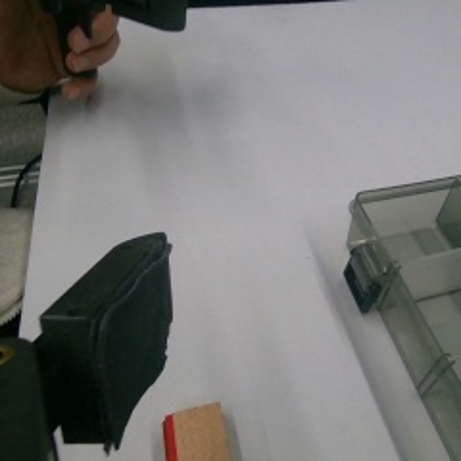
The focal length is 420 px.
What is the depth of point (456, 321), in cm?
22.5
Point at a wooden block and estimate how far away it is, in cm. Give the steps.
Pixel: (194, 431)
Opposite edges: (164, 436), (225, 431)
Size in the image = sqrt((225 - 164)**2 + (436 - 431)**2) = 61 px
True size ~ 2.5 cm
Distance from the camera = focal length * true size / size in the image = 420 * 2.5 / 61 = 17.2 cm
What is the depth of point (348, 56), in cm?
41.6
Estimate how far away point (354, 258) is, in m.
0.217
